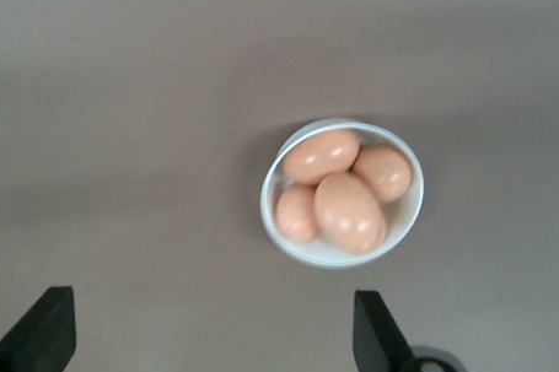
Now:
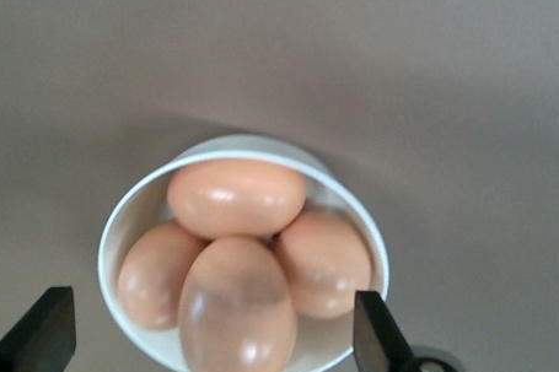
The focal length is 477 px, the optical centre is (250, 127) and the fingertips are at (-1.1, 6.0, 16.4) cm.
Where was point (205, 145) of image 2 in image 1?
[293, 137]
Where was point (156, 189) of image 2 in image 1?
[278, 171]
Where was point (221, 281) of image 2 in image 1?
[333, 199]
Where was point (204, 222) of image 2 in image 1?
[310, 176]
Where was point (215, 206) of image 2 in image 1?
[312, 165]
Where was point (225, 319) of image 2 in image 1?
[344, 216]
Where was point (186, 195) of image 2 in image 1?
[294, 167]
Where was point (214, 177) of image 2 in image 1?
[304, 151]
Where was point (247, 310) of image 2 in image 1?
[352, 206]
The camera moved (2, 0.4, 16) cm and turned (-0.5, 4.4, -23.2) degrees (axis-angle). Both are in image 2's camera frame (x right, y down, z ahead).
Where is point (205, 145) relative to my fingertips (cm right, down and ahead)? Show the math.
In image 1: (293, 137)
Lens distortion: small
Without the rotation = (293, 137) rotated by (0.5, -4.4, 23.2) degrees = (251, 142)
Shift in x = 251 - 205 = 46 px
Pixels from centre = 251 - 250 = 1 px
Depth = (focal length * move right - pixels from centre * move ahead) / shift = (477 * 2 - 1 * 16) / 46 = (954 - 16) / 46 = 938 / 46 = 20.4 cm
Right of the camera = (x - centre x) * depth / focal length = (205 - 250) * 20.4 / 477 = -1.9 cm
Down from the camera = (y - centre y) * depth / focal length = (145 - 127) * 20.4 / 477 = 0.8 cm
From the fingertips = (right, down, depth) - fingertips = (-1.9, 0.8, 20.4) - (-1.1, 6.0, 16.4) = (-0.8, -5.2, 4.0) cm
Between the fingers? no
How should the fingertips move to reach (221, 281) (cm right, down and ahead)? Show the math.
In image 1: (333, 199)
Lens distortion: small
Without the rotation = (333, 199) rotated by (0.5, -4.4, 23.2) degrees = (263, 214)
Shift in y = 214 - 281 = -67 px
Pixels from centre = 214 - 127 = 87 px
Depth = (focal length * move down - pixels from centre * move ahead) / shift = (477 * 0.4 - 87 * 16) / (-67) = (190.8 - 1392) / (-67) = -1201.2 / (-67) = 17.9 cm
Right of the camera = (x - centre x) * depth / focal length = (221 - 250) * 17.9 / 477 = -1.1 cm
Down from the camera = (y - centre y) * depth / focal length = (281 - 127) * 17.9 / 477 = 5.8 cm
From the fingertips = (right, down, depth) - fingertips = (-1.1, 5.8, 17.9) - (-1.1, 6.0, 16.4) = (0.0, -0.2, 1.5) cm
Between the fingers? no
